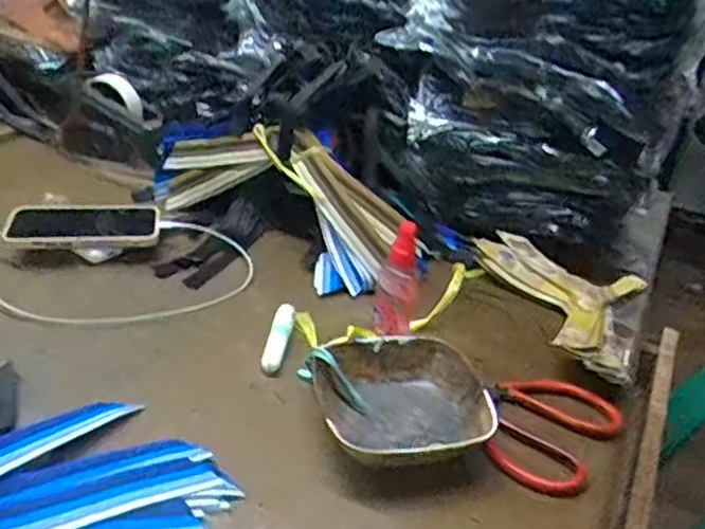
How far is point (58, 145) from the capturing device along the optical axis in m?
1.01

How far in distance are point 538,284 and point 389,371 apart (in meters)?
0.23

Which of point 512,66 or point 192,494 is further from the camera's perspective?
point 512,66

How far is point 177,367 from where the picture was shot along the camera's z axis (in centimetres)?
61.0

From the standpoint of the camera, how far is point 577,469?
53.0 cm

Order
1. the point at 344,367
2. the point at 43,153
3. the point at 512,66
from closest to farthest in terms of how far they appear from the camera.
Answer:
the point at 344,367, the point at 512,66, the point at 43,153

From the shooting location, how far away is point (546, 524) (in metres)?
0.50

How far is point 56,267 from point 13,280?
4.4 centimetres

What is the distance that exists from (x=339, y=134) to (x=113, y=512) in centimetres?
48.6

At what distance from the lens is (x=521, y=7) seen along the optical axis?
696mm

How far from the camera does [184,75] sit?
100.4cm

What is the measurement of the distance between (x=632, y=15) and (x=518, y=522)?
0.47 metres

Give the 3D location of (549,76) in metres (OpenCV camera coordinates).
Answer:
(0.188, -0.179, 0.680)

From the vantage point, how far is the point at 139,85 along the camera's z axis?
1046mm

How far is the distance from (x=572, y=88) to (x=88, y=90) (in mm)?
621

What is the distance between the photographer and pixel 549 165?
2.465ft

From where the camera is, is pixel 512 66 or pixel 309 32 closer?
pixel 512 66

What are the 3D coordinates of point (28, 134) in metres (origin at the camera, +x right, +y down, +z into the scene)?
(-0.469, -0.187, 1.030)

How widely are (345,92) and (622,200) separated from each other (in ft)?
1.07

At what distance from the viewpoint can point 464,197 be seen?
83.4cm

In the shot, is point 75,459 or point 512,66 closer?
point 75,459

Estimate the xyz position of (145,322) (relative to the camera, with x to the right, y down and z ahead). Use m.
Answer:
(-0.193, 0.054, 0.666)

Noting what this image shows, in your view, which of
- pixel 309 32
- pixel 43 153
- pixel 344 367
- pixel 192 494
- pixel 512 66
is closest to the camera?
pixel 192 494
